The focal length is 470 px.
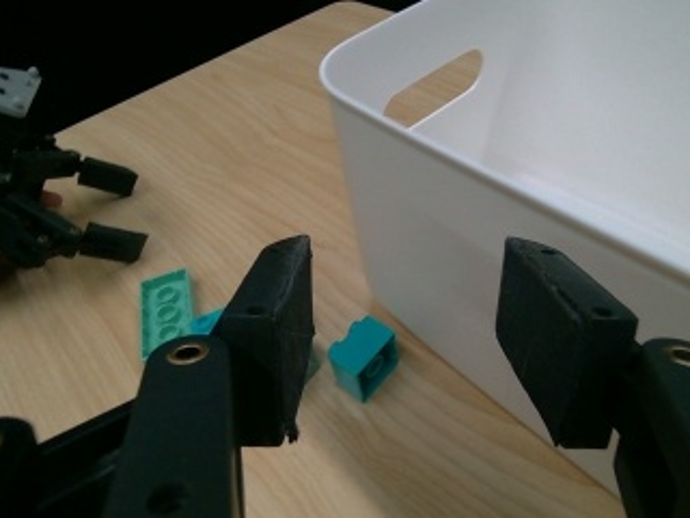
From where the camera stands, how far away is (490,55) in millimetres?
272

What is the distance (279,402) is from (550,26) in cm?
28.1

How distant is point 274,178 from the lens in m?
0.394

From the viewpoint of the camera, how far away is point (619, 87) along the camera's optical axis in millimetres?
261

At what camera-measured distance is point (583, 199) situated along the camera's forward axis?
12.27 inches

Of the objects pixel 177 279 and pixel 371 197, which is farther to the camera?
pixel 177 279

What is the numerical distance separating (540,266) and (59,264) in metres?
0.371

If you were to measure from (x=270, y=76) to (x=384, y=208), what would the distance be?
38.2 cm

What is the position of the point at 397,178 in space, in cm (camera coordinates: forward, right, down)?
(17.3, 2.0, -3.0)

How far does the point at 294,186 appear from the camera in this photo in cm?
38.1

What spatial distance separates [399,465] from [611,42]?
0.253 meters

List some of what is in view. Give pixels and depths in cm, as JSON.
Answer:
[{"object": "teal block", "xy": [363, 357], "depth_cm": 23.2}]

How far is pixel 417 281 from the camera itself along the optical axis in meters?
0.216

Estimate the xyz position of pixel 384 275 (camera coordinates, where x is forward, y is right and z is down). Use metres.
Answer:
(0.244, 0.021, 0.008)

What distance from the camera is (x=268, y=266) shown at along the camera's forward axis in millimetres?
91

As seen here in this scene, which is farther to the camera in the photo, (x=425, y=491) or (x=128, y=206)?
(x=128, y=206)

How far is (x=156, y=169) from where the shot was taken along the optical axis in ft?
1.402

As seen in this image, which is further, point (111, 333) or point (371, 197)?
point (111, 333)
